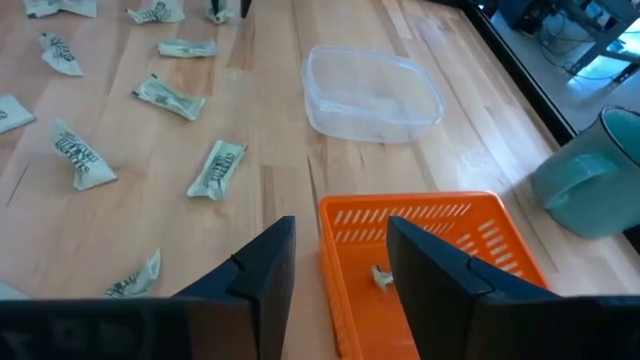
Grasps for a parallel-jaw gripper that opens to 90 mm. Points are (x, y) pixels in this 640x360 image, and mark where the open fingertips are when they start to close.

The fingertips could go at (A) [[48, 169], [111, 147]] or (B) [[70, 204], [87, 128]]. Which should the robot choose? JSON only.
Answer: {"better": "A", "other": "slips"}

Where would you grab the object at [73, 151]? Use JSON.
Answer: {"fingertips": [[45, 167], [112, 147]]}

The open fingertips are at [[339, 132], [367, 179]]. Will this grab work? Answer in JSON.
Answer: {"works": false, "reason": "finger_hits_object"}

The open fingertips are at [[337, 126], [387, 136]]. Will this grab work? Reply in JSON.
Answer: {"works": false, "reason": "too_narrow"}

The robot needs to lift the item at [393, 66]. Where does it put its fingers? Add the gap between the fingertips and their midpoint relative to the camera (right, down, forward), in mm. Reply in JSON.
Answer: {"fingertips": [[281, 82], [322, 88]], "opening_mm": 44, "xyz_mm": [-17, -96, 336]}

